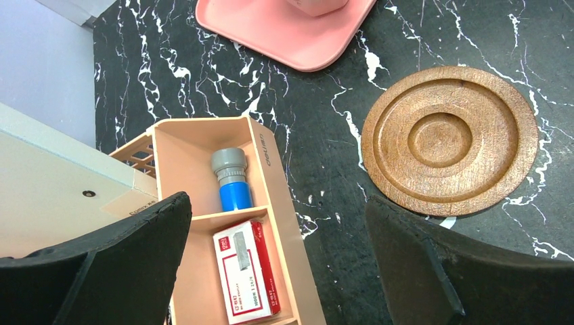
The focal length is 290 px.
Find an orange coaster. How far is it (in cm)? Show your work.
Pixel: (449, 142)
Edge pixels: (434, 68), (465, 213)
Size in pixels = √((465 − 434)² + (213 − 68)²) = 148 px
Actual size ≈ 10.6 cm
Distance from the camera = focal length × actual size ÷ size in pixels = 290 × 10.6 ÷ 148 = 20.8 cm
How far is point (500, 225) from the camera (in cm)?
18.6
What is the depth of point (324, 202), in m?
0.24
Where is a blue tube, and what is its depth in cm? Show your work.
Pixel: (233, 192)
Edge pixels: (221, 198), (249, 193)
Size in pixels = √((249 − 221)² + (198 − 193)²) = 28 px
Actual size ≈ 2.5 cm
Distance from the camera = focal length × actual size ÷ size in pixels = 290 × 2.5 ÷ 28 = 25.9 cm
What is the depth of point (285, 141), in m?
0.28
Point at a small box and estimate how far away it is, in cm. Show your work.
Pixel: (248, 284)
Edge pixels: (220, 277), (270, 266)
Size in pixels = √((270 − 220)² + (277 − 266)²) = 51 px
Actual size ≈ 4.0 cm
Distance from the camera = focal length × actual size ÷ size in pixels = 290 × 4.0 ÷ 51 = 22.7 cm
